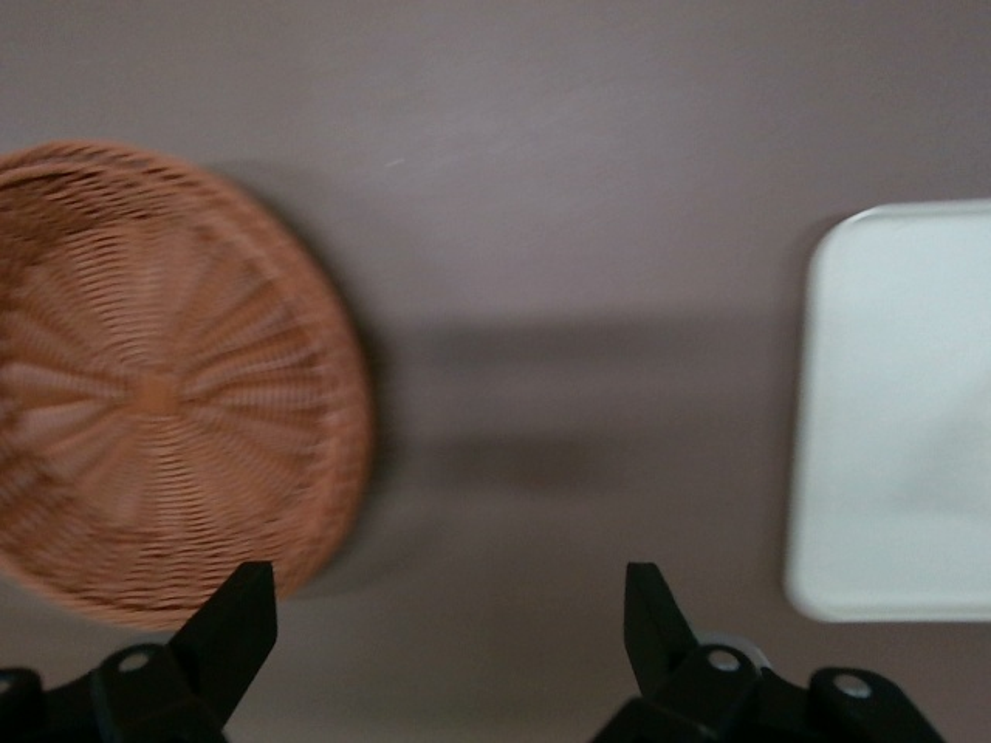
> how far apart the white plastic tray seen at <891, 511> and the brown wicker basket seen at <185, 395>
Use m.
0.457
